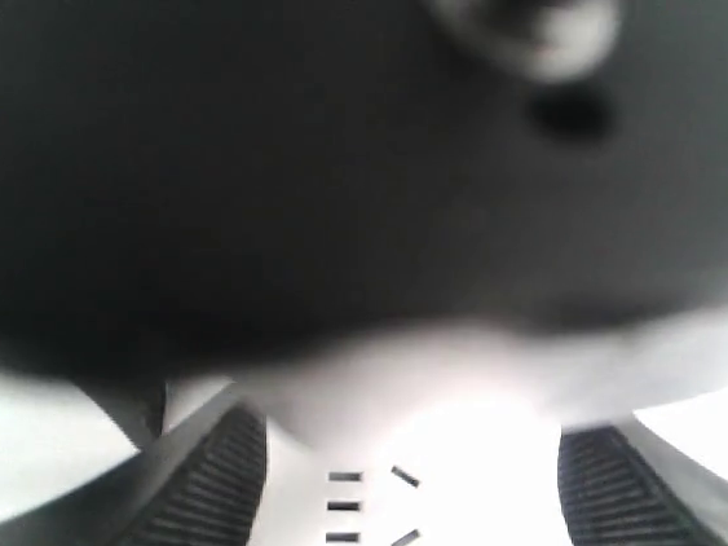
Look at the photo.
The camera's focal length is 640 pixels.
Seen from the wrist camera, the socket at (367, 507) is offset from the fingertips by 10 mm to the left.
The gripper's remaining advance to be level with the socket at (367, 507) is 20 mm.
